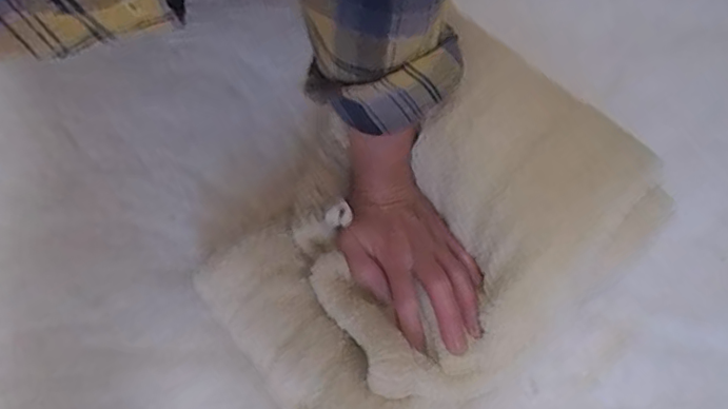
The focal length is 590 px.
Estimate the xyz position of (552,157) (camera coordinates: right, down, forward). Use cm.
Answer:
(12.8, -3.2, 38.9)

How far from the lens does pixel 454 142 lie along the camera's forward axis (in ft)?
1.431

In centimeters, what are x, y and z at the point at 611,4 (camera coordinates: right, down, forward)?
(26.2, -21.1, 61.5)

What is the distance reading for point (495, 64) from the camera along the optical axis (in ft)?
1.482

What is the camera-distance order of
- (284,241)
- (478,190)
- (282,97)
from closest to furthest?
(478,190) → (284,241) → (282,97)

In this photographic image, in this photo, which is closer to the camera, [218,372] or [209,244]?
[218,372]

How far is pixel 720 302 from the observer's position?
471 millimetres

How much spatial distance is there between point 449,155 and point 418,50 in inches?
3.55

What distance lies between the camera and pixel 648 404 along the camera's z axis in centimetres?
44.4

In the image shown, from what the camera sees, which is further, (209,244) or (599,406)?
(209,244)

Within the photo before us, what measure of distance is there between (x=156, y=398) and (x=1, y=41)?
1.076ft

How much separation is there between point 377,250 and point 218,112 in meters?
0.238

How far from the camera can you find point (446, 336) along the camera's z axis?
423mm

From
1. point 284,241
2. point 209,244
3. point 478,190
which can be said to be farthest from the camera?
point 209,244

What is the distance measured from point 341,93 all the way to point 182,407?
0.903 ft

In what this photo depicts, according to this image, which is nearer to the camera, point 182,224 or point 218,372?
point 218,372

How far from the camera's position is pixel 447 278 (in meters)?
0.441

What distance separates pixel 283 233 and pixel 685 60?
0.416 metres

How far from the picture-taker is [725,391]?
442 mm

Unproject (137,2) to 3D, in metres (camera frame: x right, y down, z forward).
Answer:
(-0.082, -0.073, 0.232)

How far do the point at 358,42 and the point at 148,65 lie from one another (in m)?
0.332

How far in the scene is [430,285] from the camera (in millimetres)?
442

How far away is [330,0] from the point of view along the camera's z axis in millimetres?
356
